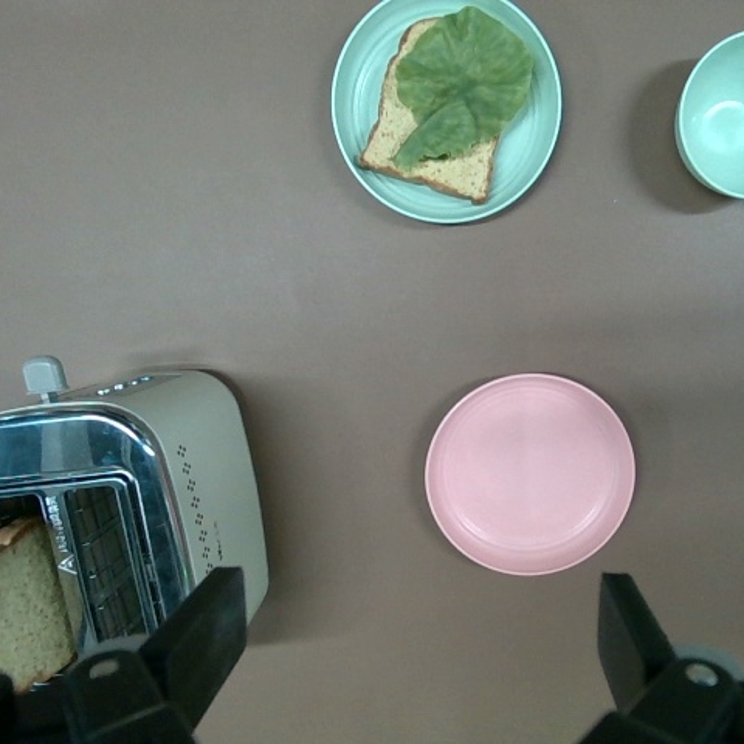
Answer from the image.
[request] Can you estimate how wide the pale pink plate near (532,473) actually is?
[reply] I'd put it at 20.1 cm.
